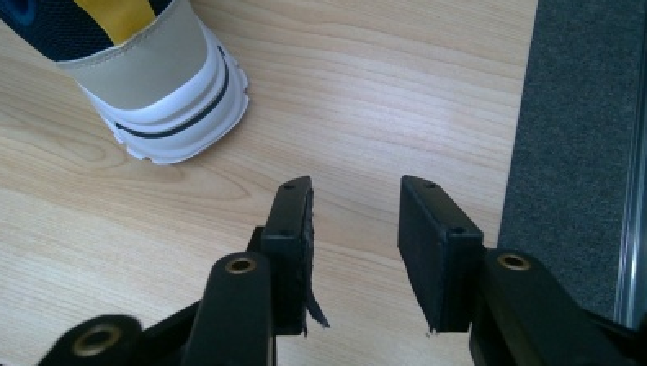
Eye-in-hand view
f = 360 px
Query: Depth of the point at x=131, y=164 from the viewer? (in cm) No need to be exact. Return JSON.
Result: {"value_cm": 21}
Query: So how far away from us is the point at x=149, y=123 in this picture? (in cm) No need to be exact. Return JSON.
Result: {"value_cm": 18}
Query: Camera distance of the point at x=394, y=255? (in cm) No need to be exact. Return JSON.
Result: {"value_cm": 20}
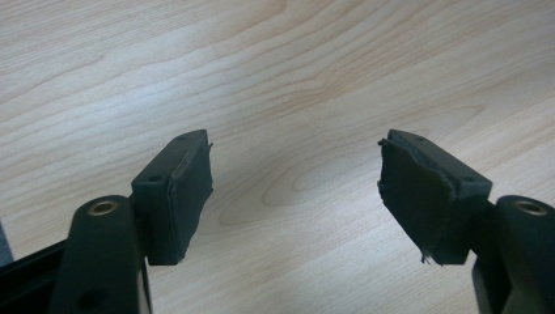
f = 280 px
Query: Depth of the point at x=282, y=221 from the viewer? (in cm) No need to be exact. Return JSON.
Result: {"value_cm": 18}
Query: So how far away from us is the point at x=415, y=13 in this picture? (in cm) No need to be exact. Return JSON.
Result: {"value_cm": 21}
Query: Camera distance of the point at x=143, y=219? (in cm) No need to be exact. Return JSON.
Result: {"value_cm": 8}
